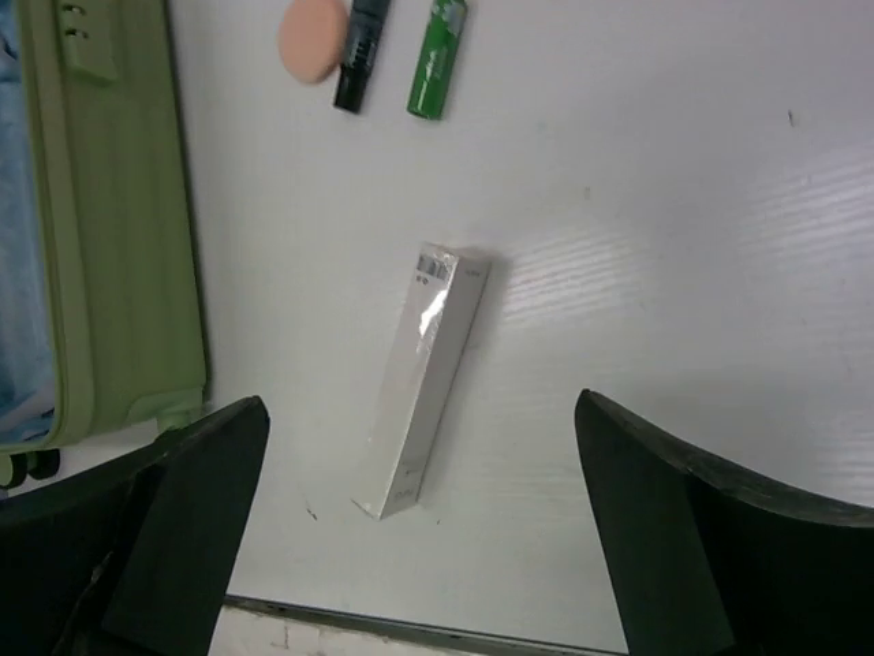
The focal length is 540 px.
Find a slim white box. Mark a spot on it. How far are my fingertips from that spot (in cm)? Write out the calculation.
Where the fingertips would meet: at (420, 401), depth ~ 14.9 cm
Slim white box: at (447, 283), depth ~ 29.3 cm
Forward = object depth - fingertip depth = 29.3 - 14.9 = 14.4 cm
Right of the fingertips ~ 0.9 cm
Down from the fingertips ~ -4.5 cm
Distance = sqrt(forward**2 + right**2 + down**2) = sqrt(14.4**2 + 0.9**2 + (-4.5)**2) = 15.1 cm
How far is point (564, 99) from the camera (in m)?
0.279
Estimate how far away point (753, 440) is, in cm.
24.1
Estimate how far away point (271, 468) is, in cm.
42.5
